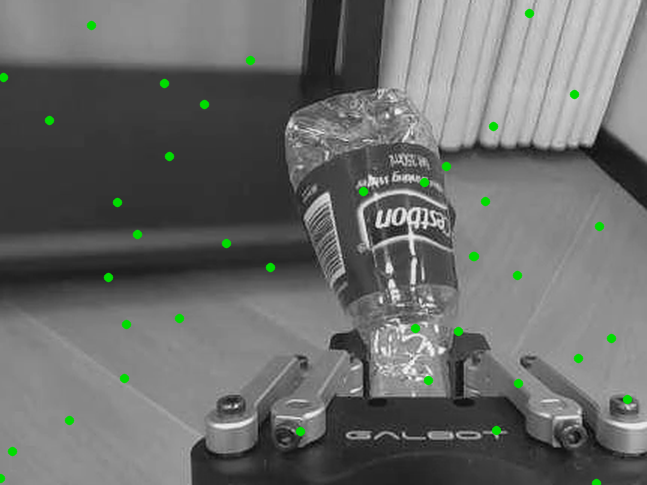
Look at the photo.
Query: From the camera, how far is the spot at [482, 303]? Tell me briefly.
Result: The scene depth at the spot at [482, 303] is 63.9cm.
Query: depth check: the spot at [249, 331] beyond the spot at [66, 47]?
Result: no
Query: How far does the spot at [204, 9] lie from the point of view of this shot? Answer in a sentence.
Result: The estimated depth of the spot at [204, 9] from the camera is 83.2cm.
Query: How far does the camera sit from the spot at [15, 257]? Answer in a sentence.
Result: Looking through the camera, the spot at [15, 257] is about 51.7cm away.
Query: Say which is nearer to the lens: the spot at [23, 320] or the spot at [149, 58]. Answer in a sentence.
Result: Between the spot at [23, 320] and the spot at [149, 58], the lens is nearest to the spot at [23, 320].
